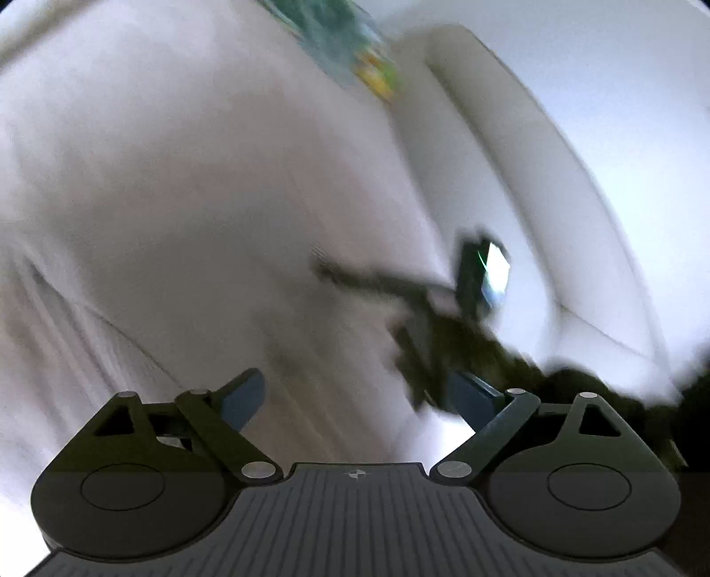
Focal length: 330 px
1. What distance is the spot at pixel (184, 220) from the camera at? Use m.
about 0.262 m
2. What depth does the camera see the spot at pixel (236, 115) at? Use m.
about 0.370 m
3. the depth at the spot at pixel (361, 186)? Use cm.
about 57.0 cm
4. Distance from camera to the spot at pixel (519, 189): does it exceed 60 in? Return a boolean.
false
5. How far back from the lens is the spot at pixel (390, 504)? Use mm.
about 51 mm
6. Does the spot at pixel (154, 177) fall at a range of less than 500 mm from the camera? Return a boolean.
true
